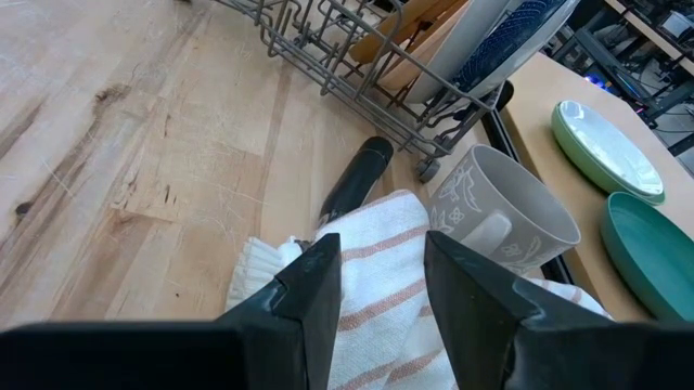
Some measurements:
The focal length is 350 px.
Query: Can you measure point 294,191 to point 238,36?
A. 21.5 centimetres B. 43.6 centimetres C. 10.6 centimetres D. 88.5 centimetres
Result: A.
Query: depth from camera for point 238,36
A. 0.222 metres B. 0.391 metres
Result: B.
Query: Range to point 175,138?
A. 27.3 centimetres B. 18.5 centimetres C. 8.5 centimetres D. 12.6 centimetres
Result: A.
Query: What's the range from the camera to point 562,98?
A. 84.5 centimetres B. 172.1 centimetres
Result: A.
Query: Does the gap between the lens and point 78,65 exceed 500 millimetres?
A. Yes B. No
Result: B.
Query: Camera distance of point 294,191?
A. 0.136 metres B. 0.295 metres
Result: B.
